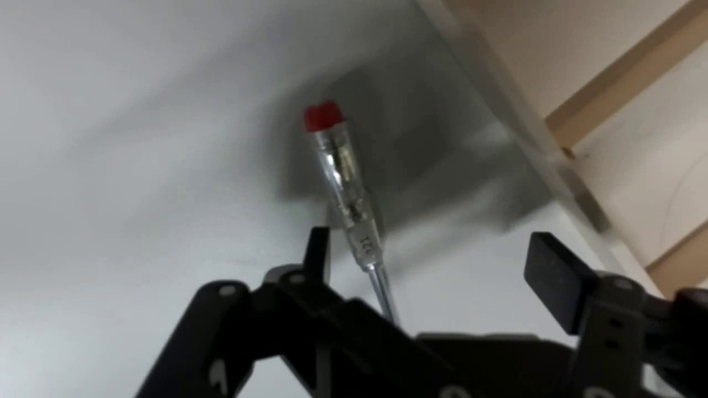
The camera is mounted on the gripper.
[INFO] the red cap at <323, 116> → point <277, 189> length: 0.039 metres
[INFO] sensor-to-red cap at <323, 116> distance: 0.157 metres
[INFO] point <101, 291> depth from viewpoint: 0.181 metres
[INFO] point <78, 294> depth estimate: 0.180 metres
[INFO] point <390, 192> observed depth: 0.179 metres
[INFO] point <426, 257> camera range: 0.192 metres
